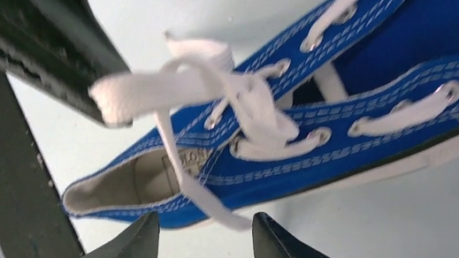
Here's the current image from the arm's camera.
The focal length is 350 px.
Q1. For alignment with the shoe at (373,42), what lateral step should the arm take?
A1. Estimate: 6.7 cm right.

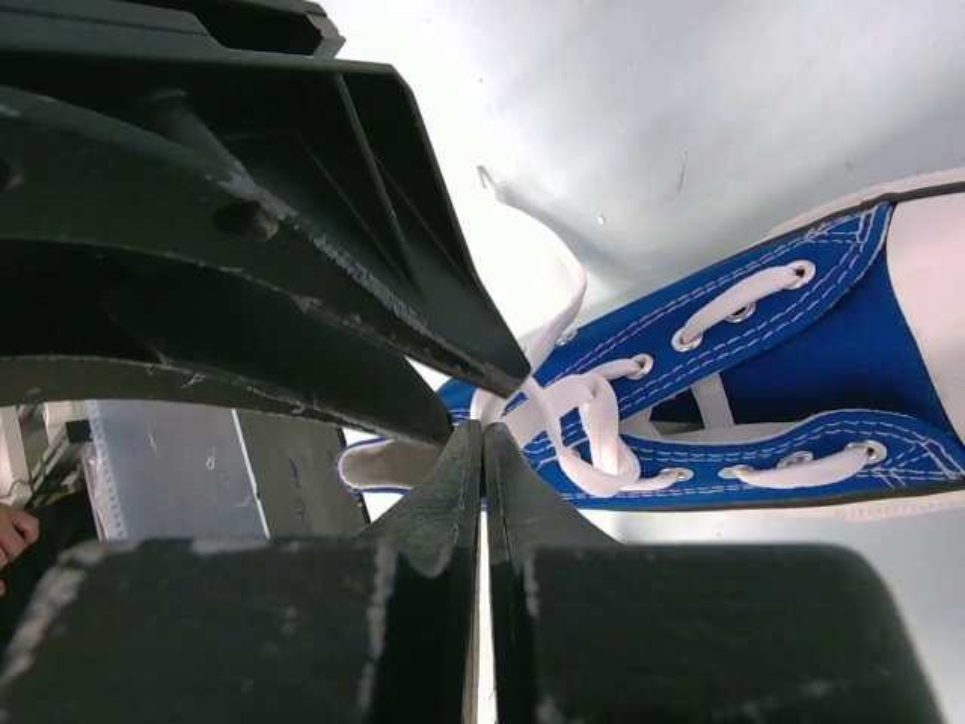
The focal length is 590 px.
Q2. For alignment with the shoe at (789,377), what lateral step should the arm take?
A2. Estimate: 8.4 cm right.

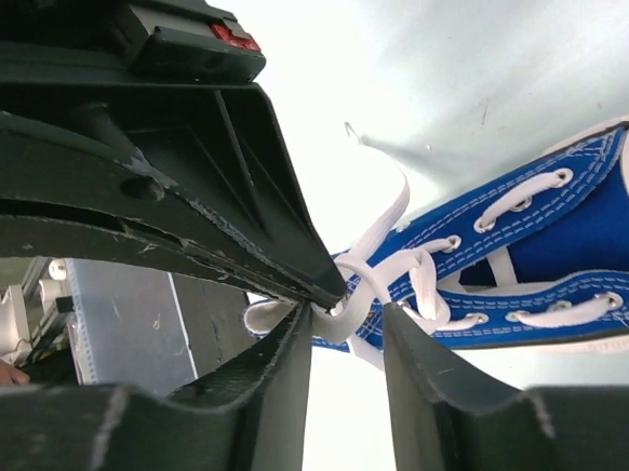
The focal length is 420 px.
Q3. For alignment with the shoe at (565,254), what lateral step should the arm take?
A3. Estimate: 8.5 cm right.

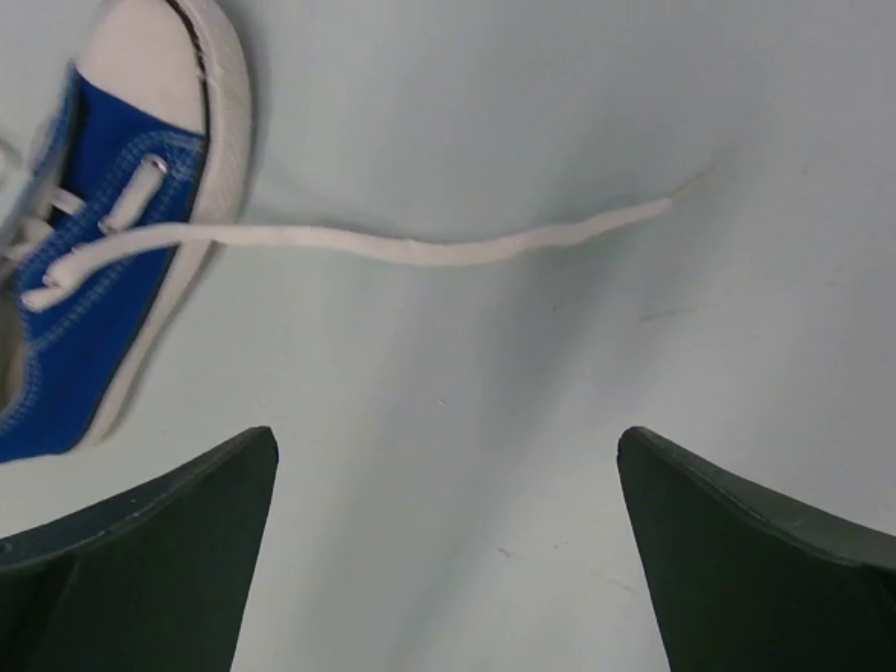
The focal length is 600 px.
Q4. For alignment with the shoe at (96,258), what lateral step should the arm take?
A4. Estimate: 15.3 cm left.

